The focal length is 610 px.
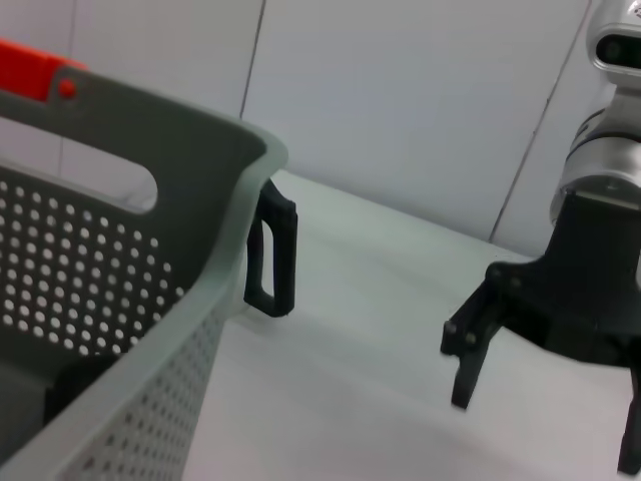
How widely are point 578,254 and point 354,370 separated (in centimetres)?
18.8

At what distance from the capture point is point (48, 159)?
503 mm

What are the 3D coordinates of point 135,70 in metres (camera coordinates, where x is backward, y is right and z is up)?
(-0.580, -0.168, 0.164)

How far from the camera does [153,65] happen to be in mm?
608

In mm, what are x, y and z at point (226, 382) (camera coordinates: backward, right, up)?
(-410, -58, -93)

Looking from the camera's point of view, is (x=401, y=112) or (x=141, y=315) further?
(x=401, y=112)

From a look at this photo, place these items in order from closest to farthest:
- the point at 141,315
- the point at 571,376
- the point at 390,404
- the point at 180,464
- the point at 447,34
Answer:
the point at 180,464 < the point at 141,315 < the point at 390,404 < the point at 571,376 < the point at 447,34

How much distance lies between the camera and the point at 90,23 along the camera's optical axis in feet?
1.639

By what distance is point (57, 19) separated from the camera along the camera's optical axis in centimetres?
46.4

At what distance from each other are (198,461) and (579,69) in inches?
24.90

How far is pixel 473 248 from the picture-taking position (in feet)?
2.531

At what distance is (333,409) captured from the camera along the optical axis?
41.3cm

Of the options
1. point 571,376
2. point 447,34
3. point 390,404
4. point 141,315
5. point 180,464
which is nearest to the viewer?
point 180,464

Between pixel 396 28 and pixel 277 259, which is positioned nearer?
pixel 277 259

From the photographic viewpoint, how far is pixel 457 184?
0.811m

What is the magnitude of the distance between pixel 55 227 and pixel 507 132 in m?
0.602

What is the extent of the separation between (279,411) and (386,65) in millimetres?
524

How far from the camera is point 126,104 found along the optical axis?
29.3 centimetres

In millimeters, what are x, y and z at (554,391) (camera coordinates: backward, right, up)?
(-511, 199, -122)

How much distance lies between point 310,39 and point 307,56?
2.1 cm

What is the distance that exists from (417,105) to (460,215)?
0.520ft

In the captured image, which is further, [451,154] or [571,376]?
[451,154]

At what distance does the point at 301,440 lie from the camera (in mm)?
378
